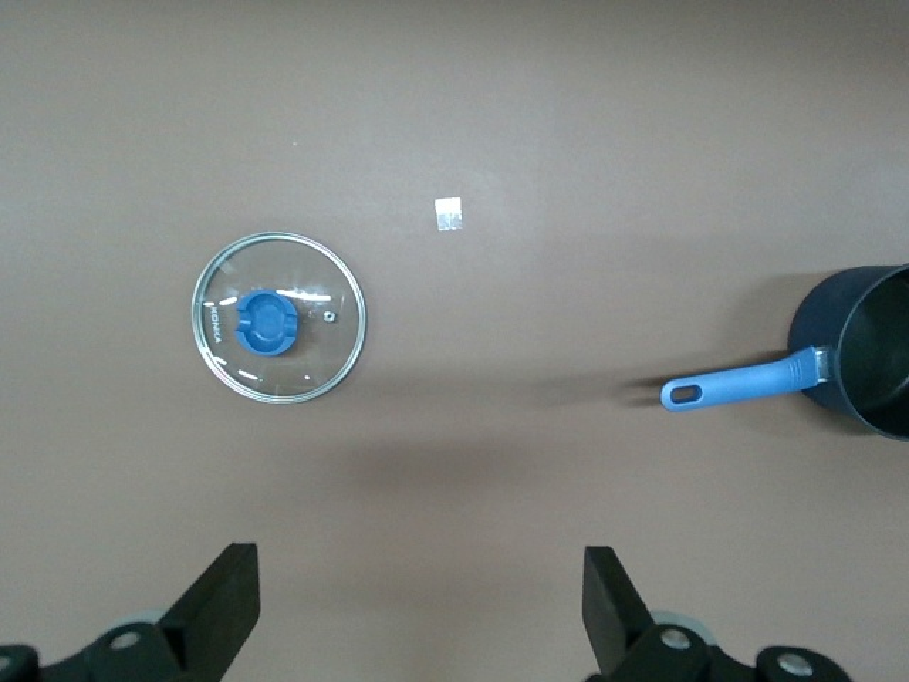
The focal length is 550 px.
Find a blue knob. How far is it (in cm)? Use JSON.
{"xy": [266, 330], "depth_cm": 51.1}
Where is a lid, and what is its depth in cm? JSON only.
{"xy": [279, 306], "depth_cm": 50.7}
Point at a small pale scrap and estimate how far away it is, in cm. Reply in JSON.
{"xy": [446, 206], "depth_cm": 55.1}
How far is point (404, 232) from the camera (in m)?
0.553
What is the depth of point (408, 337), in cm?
56.6
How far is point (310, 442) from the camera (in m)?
0.576
